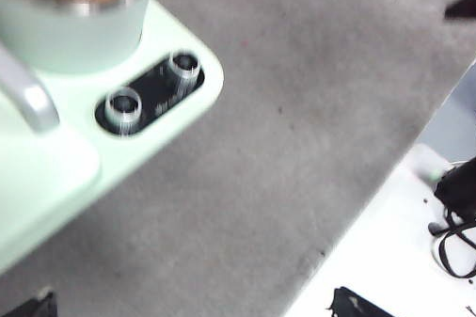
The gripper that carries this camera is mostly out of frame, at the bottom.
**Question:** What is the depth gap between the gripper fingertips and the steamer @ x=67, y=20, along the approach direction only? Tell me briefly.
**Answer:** 0.265 m forward.

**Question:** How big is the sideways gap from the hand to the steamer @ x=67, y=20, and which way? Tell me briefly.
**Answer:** My estimate is 0.103 m to the left.

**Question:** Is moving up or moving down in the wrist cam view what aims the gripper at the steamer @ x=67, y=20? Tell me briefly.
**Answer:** Up, in its own frame.

